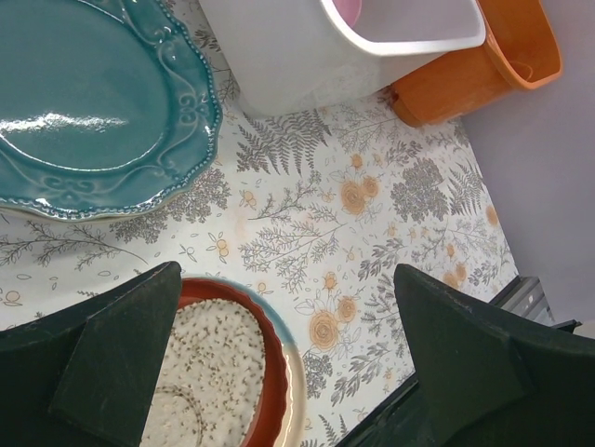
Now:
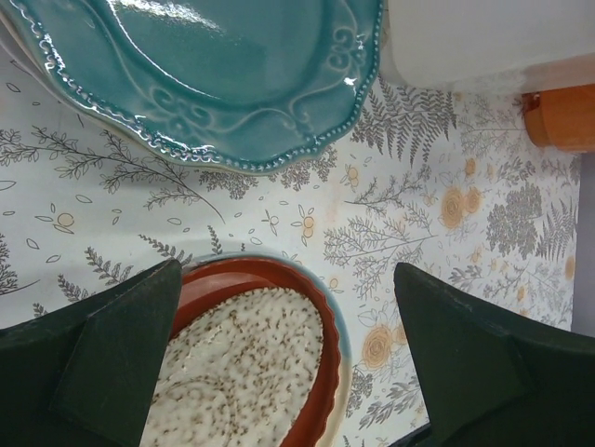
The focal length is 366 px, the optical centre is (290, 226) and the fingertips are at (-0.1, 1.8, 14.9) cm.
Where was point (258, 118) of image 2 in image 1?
[134, 175]
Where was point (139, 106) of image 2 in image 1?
[35, 192]
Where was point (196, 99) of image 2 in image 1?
[81, 176]
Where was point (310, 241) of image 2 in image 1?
[228, 258]
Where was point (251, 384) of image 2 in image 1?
[207, 385]
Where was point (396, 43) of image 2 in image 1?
[245, 89]
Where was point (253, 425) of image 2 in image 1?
[220, 419]
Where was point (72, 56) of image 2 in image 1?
out of view
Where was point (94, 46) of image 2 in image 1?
out of view
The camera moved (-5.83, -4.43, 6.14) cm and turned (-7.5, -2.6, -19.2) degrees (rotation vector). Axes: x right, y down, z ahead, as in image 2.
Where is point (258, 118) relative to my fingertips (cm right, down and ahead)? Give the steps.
In image 1: (134, 175)
Lens distortion: small
Without the rotation = (134, 175) rotated by (7.5, 2.6, 19.2) degrees = (182, 80)
Shift in x = 182 - 258 = -76 px
Pixels from centre = 182 - 290 = -108 px
Depth = (focal length * move right - pixels from centre * move ahead) / shift = (366 * (-5.83) - (-108) * 6.14) / (-76) = (-2133.78 - (-663.12)) / (-76) = -1470.66 / (-76) = 19.4 cm
Right of the camera = (x - centre x) * depth / focal length = (258 - 290) * 19.4 / 366 = -1.7 cm
Down from the camera = (y - centre y) * depth / focal length = (118 - 226) * 19.4 / 366 = -5.7 cm
Offset = (right, down, depth) - fingertips = (-1.7, -5.7, 19.4) - (-0.1, 1.8, 14.9) = (-1.6, -7.5, 4.5) cm
Would closing now pinch that exact spot? no
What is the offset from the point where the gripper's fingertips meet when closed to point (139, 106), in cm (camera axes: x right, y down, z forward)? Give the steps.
In image 1: (35, 192)
Lens distortion: small
Without the rotation = (35, 192) rotated by (7.5, 2.6, 19.2) degrees = (83, 65)
Shift in x = 83 - 139 = -56 px
Pixels from centre = 83 - 290 = -207 px
Depth = (focal length * move right - pixels from centre * move ahead) / shift = (366 * (-5.83) - (-207) * 6.14) / (-56) = (-2133.78 - (-1270.98)) / (-56) = -862.8 / (-56) = 15.4 cm
Right of the camera = (x - centre x) * depth / focal length = (139 - 290) * 15.4 / 366 = -6.4 cm
Down from the camera = (y - centre y) * depth / focal length = (106 - 226) * 15.4 / 366 = -5.0 cm
Offset = (right, down, depth) - fingertips = (-6.4, -5.0, 15.4) - (-0.1, 1.8, 14.9) = (-6.3, -6.8, 0.5) cm
Would closing now pinch that exact spot? no
